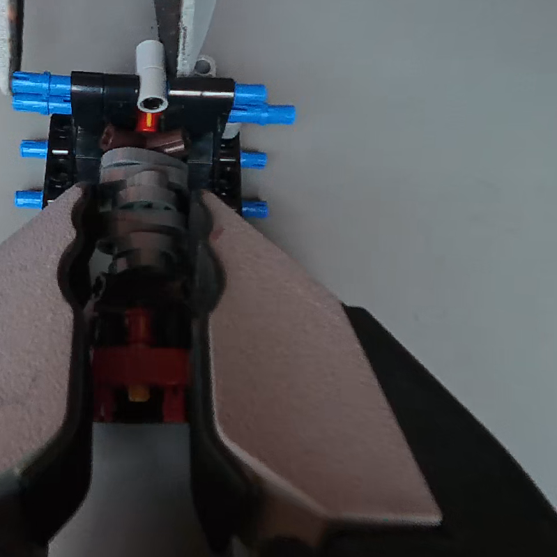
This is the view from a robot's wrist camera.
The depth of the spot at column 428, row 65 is 202 millimetres.
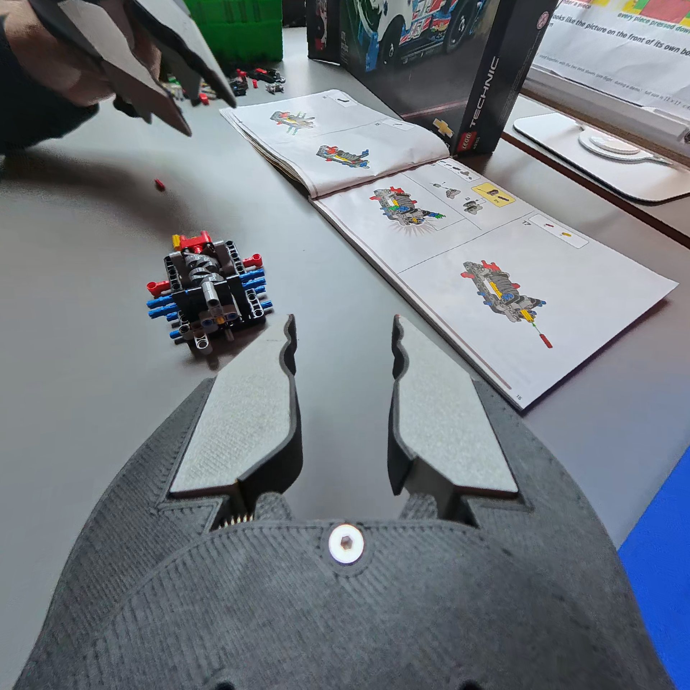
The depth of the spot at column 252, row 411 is 81 millimetres.
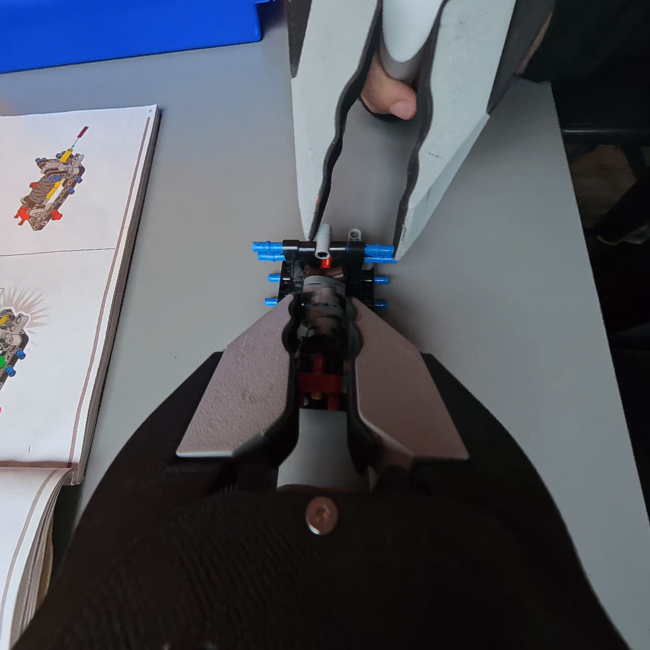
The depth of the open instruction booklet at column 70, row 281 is 176 millimetres.
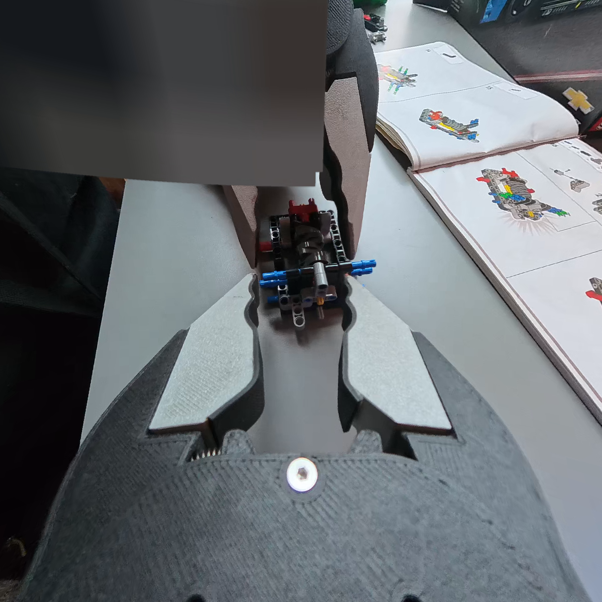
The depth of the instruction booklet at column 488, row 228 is 212 millimetres.
